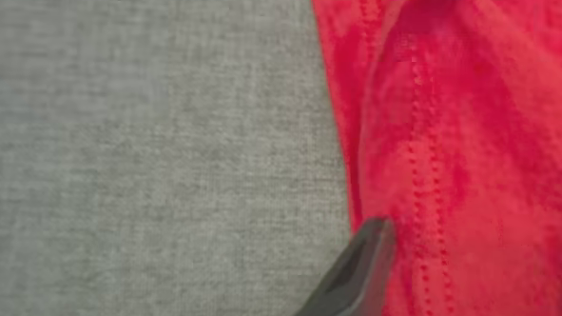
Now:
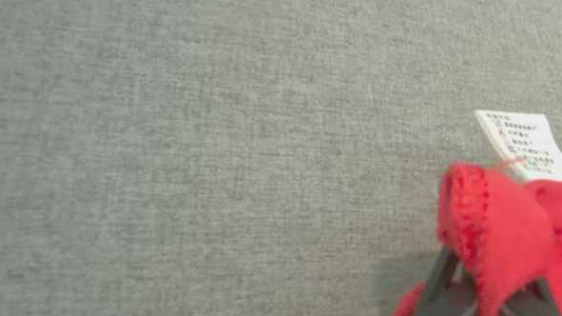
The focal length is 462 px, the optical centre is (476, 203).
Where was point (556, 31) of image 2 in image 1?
out of view
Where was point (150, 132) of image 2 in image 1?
out of view
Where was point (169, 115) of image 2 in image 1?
out of view
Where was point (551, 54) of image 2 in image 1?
out of view
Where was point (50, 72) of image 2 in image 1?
out of view
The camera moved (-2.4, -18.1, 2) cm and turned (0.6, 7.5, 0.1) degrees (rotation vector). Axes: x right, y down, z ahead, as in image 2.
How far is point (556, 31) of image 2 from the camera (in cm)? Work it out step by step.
Match in image 1: out of view, so can't triangulate
Depth ≈ 20.7 cm
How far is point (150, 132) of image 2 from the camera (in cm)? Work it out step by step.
Match in image 1: out of view, so can't triangulate
Depth ≈ 12.7 cm
